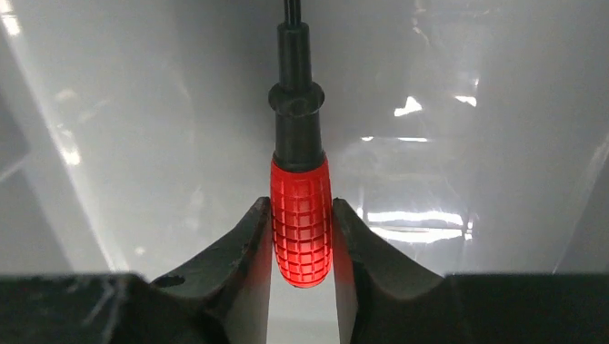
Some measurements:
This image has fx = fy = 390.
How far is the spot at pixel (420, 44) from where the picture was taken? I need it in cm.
~14.3 cm.
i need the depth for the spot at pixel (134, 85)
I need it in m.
~0.167 m.
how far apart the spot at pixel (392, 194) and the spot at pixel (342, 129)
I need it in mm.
~42 mm.
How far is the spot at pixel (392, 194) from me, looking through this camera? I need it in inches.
~7.2 in.
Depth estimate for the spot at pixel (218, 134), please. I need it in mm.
~177 mm.
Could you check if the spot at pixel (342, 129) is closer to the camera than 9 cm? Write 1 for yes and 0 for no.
0
